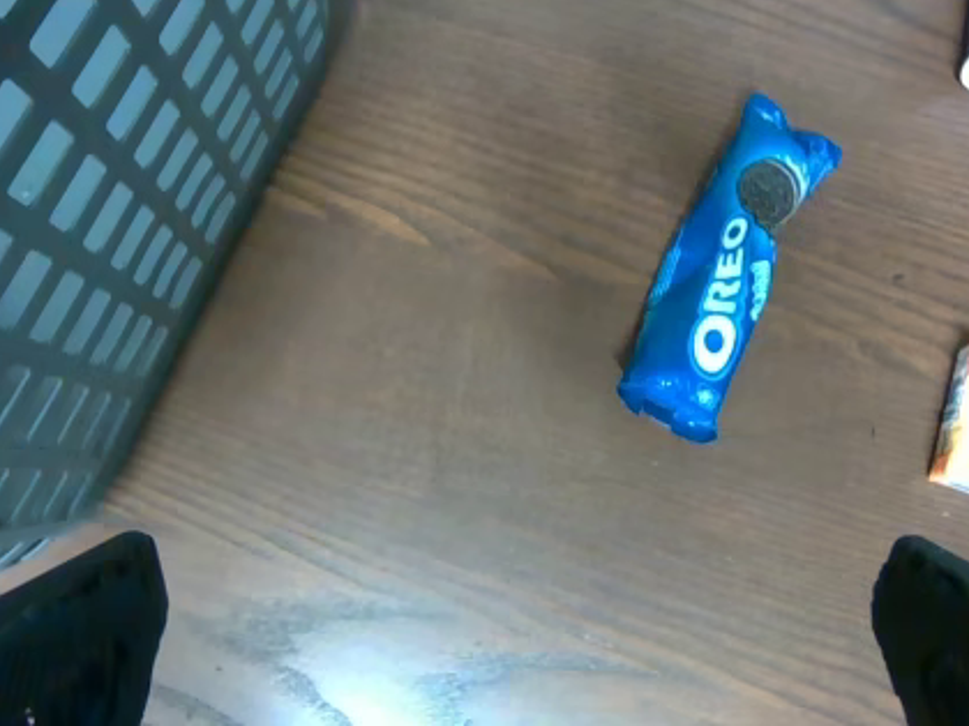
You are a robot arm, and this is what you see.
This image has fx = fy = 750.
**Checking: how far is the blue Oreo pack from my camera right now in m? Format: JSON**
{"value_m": 0.386}

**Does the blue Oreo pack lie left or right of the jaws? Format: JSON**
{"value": "right"}

